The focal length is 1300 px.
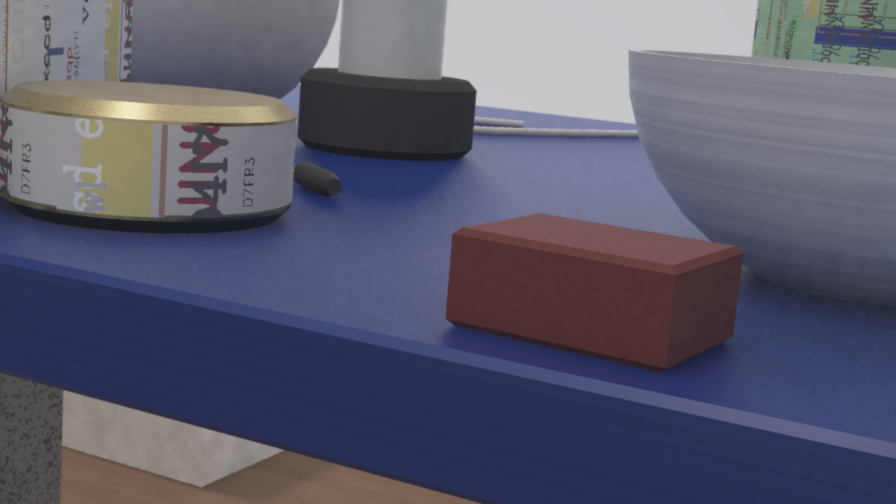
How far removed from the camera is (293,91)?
94.7 centimetres

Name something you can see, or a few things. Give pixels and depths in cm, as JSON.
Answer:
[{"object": "can", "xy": [145, 156], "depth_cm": 34.4}]

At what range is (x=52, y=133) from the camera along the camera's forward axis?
0.346m

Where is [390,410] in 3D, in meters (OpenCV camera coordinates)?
(-0.012, 0.032, 0.263)

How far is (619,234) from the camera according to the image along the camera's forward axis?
0.280m

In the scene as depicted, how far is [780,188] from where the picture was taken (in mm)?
310

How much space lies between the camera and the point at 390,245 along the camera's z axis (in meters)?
0.363

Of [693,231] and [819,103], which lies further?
[693,231]

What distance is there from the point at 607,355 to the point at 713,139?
8.6 cm

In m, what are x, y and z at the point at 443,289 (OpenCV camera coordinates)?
(-0.001, 0.009, 0.311)

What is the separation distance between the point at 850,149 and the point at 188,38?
41.7 centimetres

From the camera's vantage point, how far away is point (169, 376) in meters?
0.289

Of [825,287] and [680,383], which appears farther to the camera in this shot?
[825,287]

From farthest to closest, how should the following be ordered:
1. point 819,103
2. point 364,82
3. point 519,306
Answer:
1. point 364,82
2. point 819,103
3. point 519,306

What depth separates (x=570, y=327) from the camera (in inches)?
10.20

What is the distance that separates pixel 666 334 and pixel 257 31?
1.457 ft

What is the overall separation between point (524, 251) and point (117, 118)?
0.440 feet

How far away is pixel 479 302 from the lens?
0.885ft
